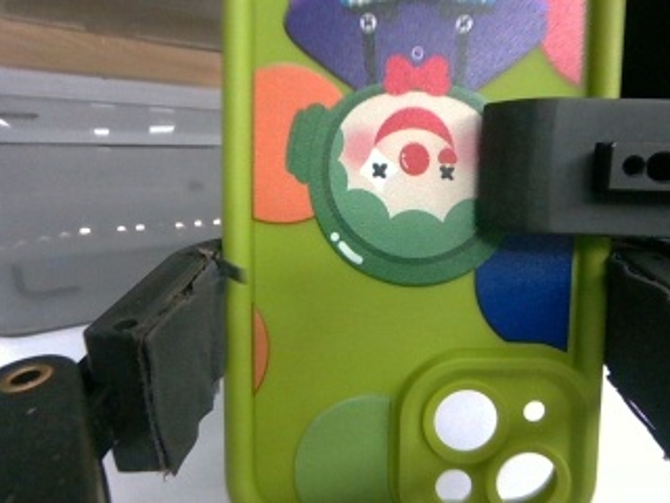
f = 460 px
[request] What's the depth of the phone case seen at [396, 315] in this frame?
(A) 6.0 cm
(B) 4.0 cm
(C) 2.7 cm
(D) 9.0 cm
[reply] (D) 9.0 cm
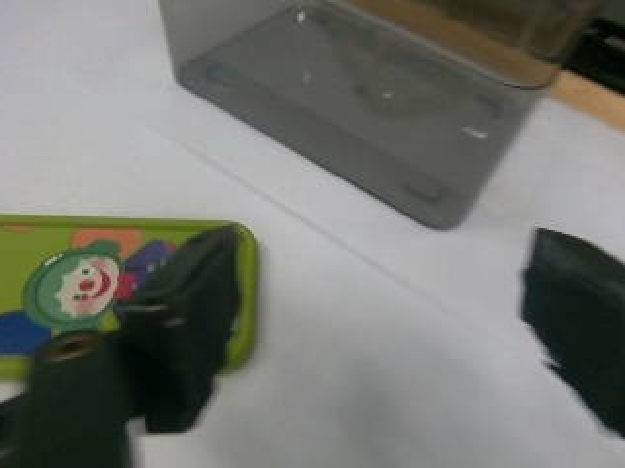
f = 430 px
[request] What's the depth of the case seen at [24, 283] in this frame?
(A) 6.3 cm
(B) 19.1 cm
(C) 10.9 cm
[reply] (B) 19.1 cm
